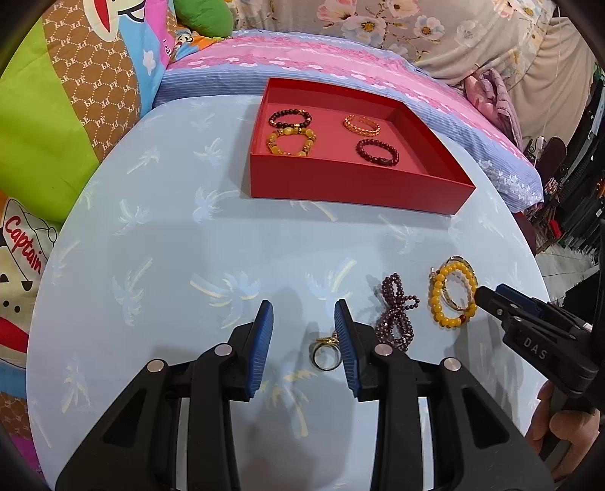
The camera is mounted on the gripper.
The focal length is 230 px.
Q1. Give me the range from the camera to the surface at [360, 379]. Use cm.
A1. About 6.7 centimetres.

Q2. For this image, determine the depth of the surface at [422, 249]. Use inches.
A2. Estimated at 8.1 inches.

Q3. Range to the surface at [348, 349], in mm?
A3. That's 87 millimetres.

